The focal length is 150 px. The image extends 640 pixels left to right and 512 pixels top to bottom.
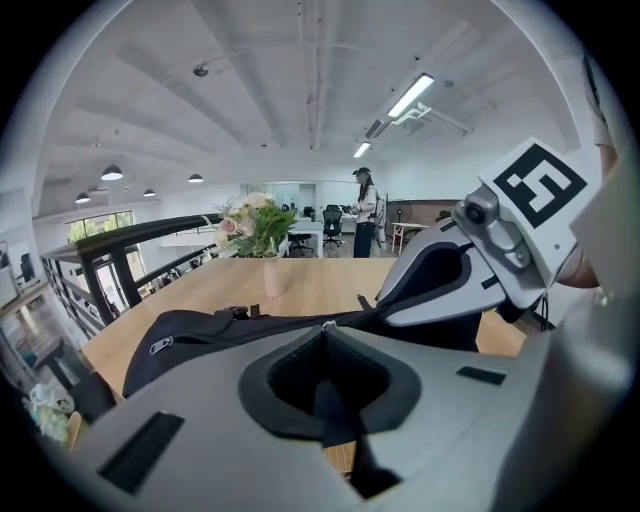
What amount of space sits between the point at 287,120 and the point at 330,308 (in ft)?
15.580

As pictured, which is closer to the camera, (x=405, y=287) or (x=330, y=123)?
(x=405, y=287)

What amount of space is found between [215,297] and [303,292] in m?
0.295

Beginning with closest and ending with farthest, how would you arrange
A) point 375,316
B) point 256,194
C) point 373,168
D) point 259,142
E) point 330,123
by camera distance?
point 375,316
point 256,194
point 330,123
point 259,142
point 373,168

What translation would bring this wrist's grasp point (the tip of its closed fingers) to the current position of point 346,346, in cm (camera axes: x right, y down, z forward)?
(0.7, 0.1, -3.0)

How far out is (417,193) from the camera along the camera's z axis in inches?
137.06

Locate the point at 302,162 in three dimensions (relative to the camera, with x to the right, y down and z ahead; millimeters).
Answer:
(-651, -3287, 4896)

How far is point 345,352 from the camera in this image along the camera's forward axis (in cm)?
7.9

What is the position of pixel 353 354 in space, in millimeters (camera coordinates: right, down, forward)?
(18, 56, 73)

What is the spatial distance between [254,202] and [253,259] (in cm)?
57.0

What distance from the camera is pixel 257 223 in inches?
13.30

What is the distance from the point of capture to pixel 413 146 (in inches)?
127.94

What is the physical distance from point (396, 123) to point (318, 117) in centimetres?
182.0

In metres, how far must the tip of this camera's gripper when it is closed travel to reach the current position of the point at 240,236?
0.299

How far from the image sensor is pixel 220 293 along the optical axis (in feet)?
1.478

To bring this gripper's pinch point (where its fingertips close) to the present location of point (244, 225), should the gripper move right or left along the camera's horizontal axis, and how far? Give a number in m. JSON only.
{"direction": "left", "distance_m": 0.180}

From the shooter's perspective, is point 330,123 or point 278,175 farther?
point 278,175

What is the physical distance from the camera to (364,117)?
2840 millimetres

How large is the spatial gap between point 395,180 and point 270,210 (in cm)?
520.8

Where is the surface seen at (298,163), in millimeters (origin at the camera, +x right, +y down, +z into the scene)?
(-795, -3256, 4905)

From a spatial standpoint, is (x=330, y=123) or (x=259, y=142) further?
(x=259, y=142)

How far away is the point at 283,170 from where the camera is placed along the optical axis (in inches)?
194.83

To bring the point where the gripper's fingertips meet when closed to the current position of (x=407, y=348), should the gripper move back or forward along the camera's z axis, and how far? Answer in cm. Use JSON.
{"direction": "back", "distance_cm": 4.6}

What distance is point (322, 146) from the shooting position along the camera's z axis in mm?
4665

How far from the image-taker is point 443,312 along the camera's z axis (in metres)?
0.089

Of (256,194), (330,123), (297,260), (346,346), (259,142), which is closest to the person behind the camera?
(346,346)

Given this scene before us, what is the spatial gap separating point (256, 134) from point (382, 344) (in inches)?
221.15
